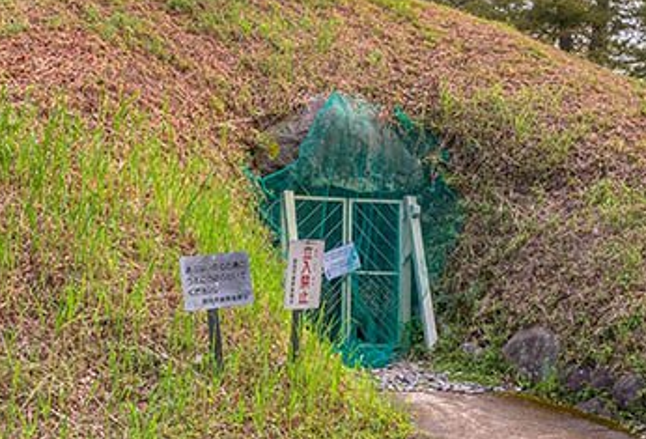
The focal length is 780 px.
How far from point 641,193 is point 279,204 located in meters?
3.07

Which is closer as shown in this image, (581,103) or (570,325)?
(570,325)

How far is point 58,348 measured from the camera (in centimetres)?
316

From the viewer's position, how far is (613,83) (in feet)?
29.8

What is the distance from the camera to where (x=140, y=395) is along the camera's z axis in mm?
3015

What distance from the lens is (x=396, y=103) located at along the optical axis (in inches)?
308

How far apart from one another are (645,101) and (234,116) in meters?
4.46

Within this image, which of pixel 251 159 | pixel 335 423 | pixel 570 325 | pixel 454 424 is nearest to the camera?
pixel 335 423

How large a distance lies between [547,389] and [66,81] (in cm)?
426

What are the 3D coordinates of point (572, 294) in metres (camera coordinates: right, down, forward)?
(1.87, 0.57, 5.95)

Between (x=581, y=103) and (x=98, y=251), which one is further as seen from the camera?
(x=581, y=103)

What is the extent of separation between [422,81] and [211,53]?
2.19 m

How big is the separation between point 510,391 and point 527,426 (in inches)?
38.1

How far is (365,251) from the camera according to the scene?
7.53m

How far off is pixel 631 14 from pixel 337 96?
10349 millimetres

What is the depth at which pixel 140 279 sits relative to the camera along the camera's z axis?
3561mm

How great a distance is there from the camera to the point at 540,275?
6364 mm

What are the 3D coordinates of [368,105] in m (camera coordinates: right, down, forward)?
(0.44, -1.10, 7.64)

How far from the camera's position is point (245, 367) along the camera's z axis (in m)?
3.27

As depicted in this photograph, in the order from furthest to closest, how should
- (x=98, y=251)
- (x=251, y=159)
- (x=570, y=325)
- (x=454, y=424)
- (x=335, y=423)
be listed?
(x=251, y=159), (x=570, y=325), (x=454, y=424), (x=98, y=251), (x=335, y=423)

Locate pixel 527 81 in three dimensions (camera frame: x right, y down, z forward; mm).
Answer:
(2192, -1479, 8580)

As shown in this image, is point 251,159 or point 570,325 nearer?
point 570,325

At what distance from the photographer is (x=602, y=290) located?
5.76m
